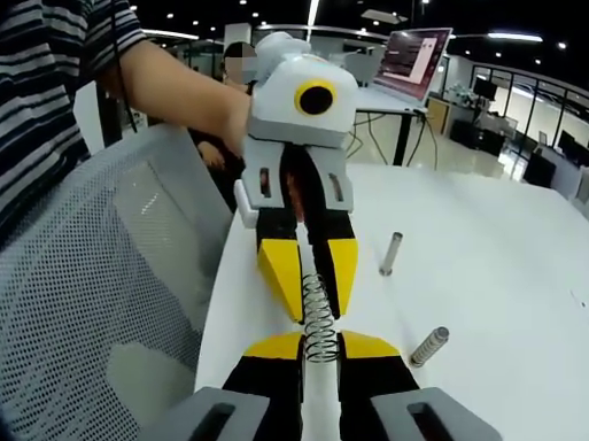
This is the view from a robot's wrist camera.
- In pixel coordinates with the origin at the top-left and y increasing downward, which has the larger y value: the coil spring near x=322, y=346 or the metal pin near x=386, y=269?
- the coil spring
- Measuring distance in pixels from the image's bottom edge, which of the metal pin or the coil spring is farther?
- the metal pin
